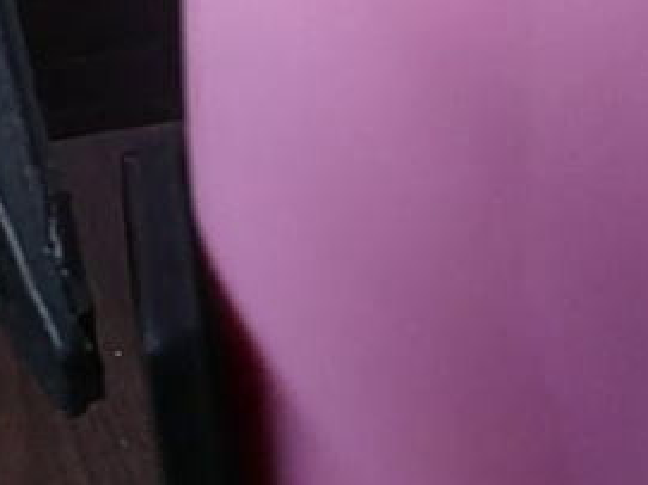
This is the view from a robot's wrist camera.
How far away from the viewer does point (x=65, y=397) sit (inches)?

3.3 in

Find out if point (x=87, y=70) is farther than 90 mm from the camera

yes

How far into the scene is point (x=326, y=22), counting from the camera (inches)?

1.9 in

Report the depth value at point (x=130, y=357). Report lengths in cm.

44.8 cm

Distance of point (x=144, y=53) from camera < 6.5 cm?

no

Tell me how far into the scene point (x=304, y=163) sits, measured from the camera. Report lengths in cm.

5.0 cm

